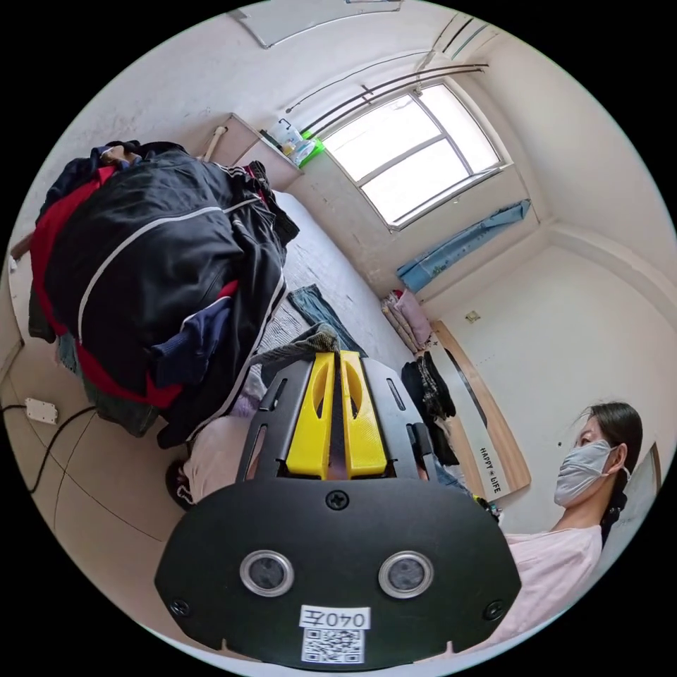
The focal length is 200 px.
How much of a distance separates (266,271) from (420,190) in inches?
96.56

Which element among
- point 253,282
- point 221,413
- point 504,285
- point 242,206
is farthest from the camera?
point 504,285

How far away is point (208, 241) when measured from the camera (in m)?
0.267

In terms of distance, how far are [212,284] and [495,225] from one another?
2971 millimetres

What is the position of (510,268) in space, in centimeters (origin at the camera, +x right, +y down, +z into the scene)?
(241.0, -108.4, 205.6)

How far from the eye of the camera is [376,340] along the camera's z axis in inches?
52.63

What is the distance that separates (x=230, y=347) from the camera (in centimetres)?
30.2

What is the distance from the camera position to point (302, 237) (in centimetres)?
122.8

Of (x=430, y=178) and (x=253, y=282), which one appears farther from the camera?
(x=430, y=178)

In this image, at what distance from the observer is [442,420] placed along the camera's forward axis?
1.266 m

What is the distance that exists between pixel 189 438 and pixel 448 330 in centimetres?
268.8

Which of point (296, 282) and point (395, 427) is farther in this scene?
point (296, 282)

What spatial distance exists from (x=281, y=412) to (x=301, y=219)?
183.6 centimetres

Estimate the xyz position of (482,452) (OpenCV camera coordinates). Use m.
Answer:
(1.123, 0.846, 1.188)

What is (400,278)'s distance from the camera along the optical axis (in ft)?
7.553

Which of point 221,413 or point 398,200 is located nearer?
point 221,413

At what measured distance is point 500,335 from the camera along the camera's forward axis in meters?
1.763

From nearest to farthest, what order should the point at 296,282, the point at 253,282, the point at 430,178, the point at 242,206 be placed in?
the point at 253,282
the point at 242,206
the point at 296,282
the point at 430,178

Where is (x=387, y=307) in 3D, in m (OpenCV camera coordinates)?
(0.526, -0.425, 2.158)

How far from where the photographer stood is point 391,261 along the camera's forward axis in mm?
2268

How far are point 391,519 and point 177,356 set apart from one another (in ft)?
0.884

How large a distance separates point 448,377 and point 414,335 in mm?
653

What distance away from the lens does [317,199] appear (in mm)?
1911
